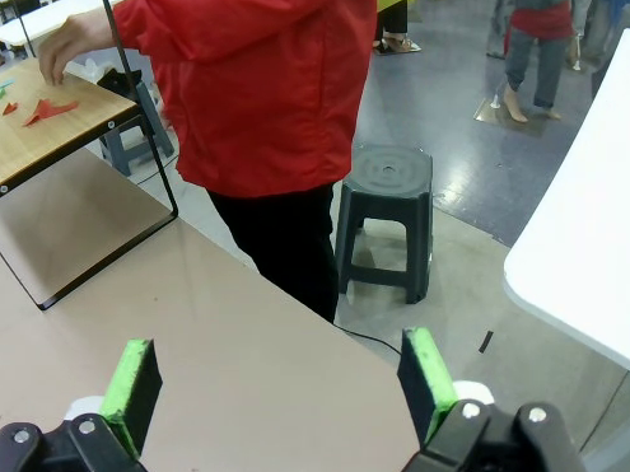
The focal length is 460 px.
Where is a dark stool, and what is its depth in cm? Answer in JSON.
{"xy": [388, 186], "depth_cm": 126.7}
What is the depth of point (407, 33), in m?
3.260
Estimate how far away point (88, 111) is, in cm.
47.8
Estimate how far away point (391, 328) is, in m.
1.338
